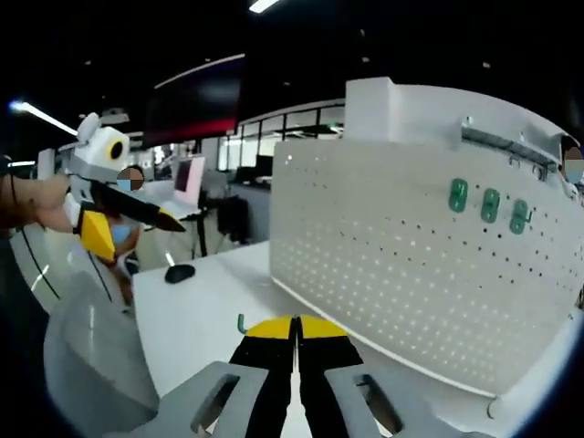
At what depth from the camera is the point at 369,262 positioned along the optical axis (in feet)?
1.012

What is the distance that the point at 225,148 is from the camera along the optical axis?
5.866 metres

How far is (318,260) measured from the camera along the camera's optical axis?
1.306 feet

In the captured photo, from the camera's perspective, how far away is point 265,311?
41.1 centimetres

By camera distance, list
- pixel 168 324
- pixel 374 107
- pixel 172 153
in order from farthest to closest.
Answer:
1. pixel 172 153
2. pixel 374 107
3. pixel 168 324

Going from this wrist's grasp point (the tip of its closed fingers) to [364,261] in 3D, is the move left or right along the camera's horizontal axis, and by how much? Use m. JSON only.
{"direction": "right", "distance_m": 0.108}

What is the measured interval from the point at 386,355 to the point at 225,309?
1.189 ft

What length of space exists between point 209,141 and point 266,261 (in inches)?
247.47

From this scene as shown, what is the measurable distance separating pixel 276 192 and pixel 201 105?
520mm

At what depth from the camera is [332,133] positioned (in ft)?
11.927

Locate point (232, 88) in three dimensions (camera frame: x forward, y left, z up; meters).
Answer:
(0.546, 0.229, 0.497)

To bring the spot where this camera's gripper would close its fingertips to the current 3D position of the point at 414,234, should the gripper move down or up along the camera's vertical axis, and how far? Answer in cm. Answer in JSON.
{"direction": "up", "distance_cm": 4.4}

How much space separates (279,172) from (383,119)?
8.299 ft

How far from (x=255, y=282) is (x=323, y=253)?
0.240 m

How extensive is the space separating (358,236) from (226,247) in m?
2.392

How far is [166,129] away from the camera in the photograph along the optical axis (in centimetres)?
64.3

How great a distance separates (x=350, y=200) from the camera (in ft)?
1.042

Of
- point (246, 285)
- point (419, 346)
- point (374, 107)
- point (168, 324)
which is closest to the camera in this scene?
point (419, 346)

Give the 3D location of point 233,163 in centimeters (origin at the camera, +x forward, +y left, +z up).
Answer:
(593.1, 205.3, 205.6)

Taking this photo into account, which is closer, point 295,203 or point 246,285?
point 295,203

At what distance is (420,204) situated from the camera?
9.10 inches

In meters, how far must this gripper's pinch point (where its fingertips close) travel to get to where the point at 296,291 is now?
0.361

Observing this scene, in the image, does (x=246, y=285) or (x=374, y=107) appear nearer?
(x=246, y=285)

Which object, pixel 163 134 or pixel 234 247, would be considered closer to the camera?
pixel 163 134

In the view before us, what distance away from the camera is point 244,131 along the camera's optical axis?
5.623 m

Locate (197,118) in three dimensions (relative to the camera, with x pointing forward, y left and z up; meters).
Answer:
(0.601, 0.383, 0.422)

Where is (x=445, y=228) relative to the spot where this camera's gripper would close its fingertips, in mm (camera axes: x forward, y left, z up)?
(79, -194, 52)
